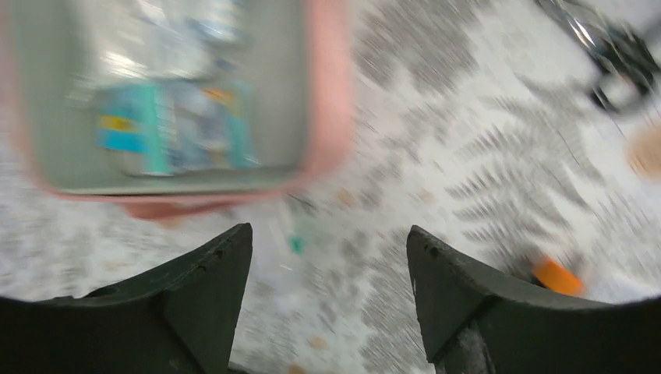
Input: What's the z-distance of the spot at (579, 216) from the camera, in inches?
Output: 9.7in
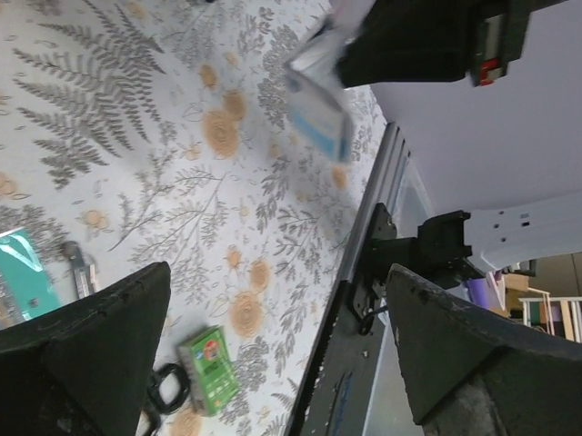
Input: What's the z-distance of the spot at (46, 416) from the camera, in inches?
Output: 2.8in
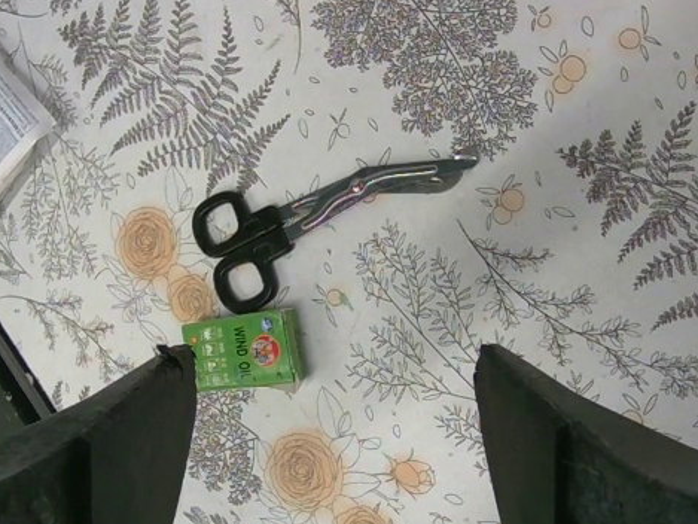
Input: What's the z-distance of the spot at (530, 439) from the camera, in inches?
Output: 4.2in
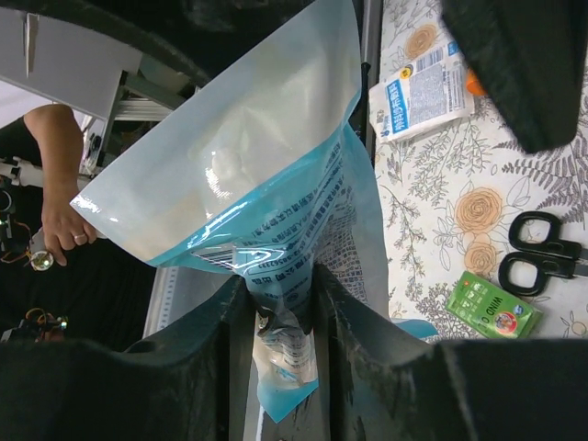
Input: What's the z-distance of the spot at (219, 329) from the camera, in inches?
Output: 3.4in
